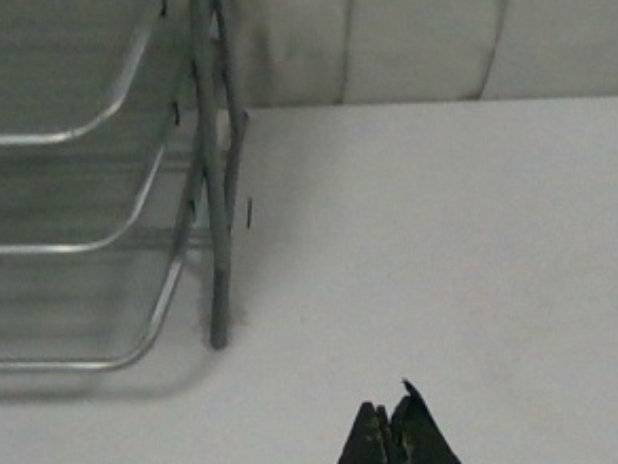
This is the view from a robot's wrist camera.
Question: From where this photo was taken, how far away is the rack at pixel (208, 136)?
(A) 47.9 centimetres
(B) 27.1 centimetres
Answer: (A)

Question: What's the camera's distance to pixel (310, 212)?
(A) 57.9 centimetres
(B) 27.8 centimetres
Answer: (A)

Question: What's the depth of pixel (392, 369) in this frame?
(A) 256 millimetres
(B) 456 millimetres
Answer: (B)

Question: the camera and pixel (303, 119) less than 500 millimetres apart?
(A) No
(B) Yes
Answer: (A)

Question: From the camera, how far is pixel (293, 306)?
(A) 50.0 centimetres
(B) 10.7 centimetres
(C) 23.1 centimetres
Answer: (A)

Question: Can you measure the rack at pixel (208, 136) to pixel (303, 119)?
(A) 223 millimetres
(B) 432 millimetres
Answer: (A)

